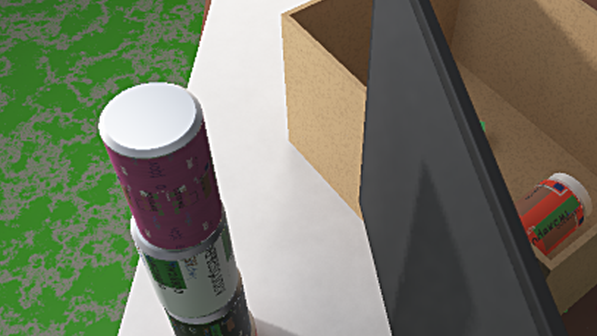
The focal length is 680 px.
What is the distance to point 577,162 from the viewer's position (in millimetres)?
891

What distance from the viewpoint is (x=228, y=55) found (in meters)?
1.03

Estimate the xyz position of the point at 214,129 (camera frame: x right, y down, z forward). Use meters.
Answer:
(-0.112, -0.053, 0.947)

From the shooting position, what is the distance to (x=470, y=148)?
0.33 meters

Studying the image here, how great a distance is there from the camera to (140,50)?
2119 millimetres

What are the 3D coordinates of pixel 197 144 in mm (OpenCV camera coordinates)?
(-66, -16, 461)

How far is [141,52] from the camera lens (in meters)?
2.12

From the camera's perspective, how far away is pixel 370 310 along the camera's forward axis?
77.8 centimetres

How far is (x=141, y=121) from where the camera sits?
457mm

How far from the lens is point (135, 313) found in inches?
31.04

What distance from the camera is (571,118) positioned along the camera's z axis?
86.3 centimetres
